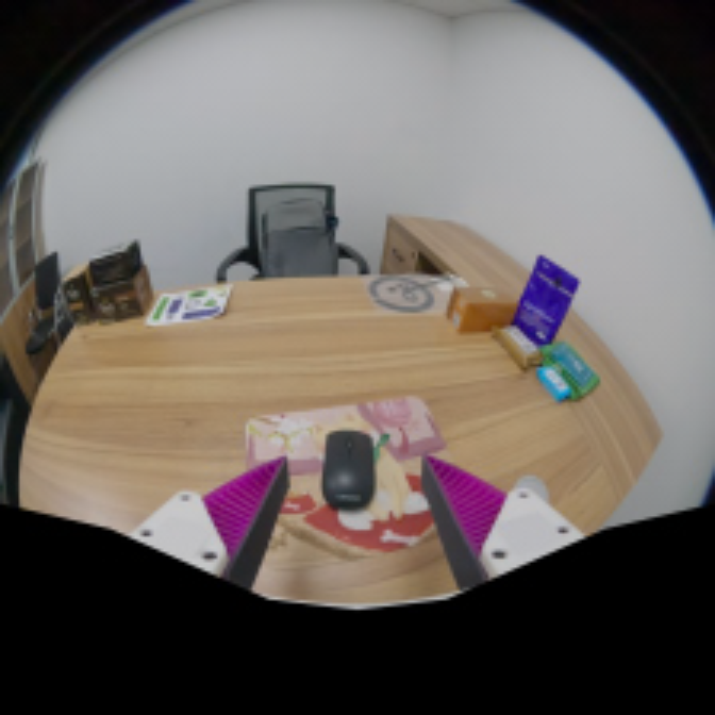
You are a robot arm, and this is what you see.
Is it more than 100 centimetres from the camera to the surface at 512,314?
[A] No
[B] Yes
[A]
Is it more than 200 centimetres from the camera to the surface at 509,193?
[A] Yes
[B] No
[B]
Is it more than 52 centimetres from the camera to the surface at 231,260?
[A] No
[B] Yes
[B]
